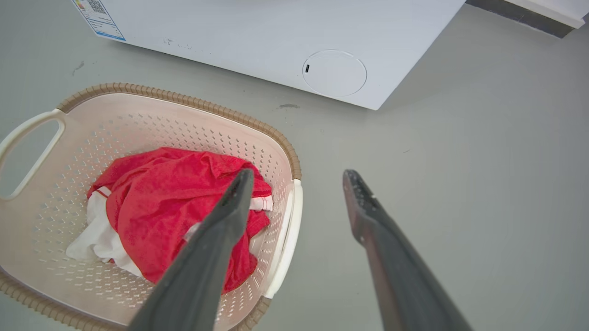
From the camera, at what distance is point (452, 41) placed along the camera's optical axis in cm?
65.9

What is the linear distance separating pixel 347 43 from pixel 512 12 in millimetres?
841

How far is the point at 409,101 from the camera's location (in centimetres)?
54.3

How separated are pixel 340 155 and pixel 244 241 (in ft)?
0.834

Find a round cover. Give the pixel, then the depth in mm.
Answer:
[335,73], 411 mm

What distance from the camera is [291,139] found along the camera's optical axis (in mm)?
459

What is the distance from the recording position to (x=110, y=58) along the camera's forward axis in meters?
0.483

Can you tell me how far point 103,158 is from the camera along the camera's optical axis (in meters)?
0.328

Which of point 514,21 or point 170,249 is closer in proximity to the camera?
point 170,249

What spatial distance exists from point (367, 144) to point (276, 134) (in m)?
0.269

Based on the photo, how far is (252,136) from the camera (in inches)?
11.90

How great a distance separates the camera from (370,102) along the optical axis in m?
0.457

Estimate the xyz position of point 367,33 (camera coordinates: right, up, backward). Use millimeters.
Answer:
(110, 188, -326)

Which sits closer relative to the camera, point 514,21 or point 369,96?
point 369,96

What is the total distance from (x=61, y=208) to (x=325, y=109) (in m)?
0.466

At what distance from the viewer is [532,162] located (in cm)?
51.9

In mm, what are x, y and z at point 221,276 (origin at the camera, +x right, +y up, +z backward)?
(-24, -39, -77)

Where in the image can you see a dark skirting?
[515, 11]

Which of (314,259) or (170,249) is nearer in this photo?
(170,249)
